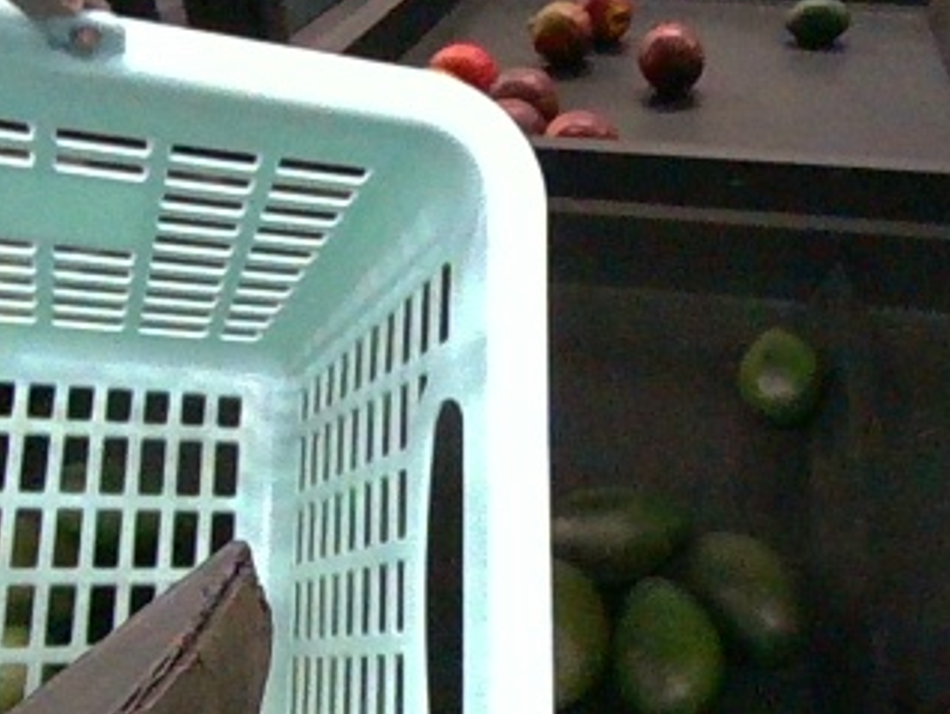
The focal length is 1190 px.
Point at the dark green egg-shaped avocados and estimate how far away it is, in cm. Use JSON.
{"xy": [673, 652], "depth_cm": 62.8}
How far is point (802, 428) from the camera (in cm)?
84.0
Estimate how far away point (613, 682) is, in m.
0.634
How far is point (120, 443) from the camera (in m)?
0.468
